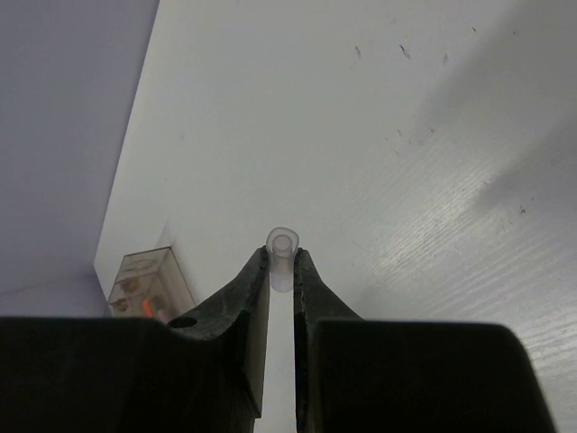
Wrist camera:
i need the depth for the spot at pixel (63,405)
In centimetres, please. Use a full sentence. The distance between the lens and the spot at pixel (63,405) is 2.9 centimetres.
Report the point-to-point distance between the spot at pixel (211,144) and the spot at pixel (237,144). In centimetres, please. Use a full sentence. The vector from the spot at pixel (211,144) to the spot at pixel (237,144) has a length of 5.0 centimetres.
Quick one: depth of the spot at pixel (497,198)? In centimetres, please. Use a full sentence. The spot at pixel (497,198) appears at a camera distance of 20.2 centimetres.
